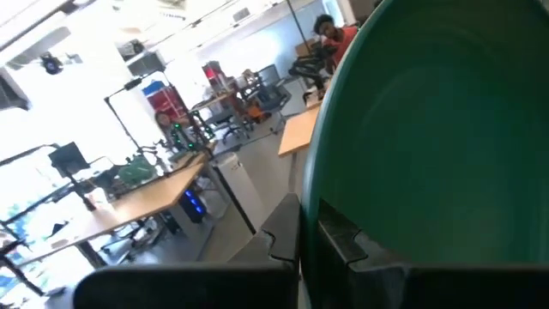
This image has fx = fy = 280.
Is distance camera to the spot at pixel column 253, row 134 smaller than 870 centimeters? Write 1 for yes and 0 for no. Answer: 1
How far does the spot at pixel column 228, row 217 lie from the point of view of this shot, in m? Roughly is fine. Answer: 2.98 meters
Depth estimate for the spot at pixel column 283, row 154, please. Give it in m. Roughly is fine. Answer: 1.67 meters
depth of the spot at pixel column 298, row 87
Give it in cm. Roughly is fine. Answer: 464 centimeters
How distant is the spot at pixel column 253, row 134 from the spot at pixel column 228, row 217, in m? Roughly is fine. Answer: 2.26 meters
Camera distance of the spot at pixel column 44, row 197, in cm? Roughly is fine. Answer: 318 centimeters
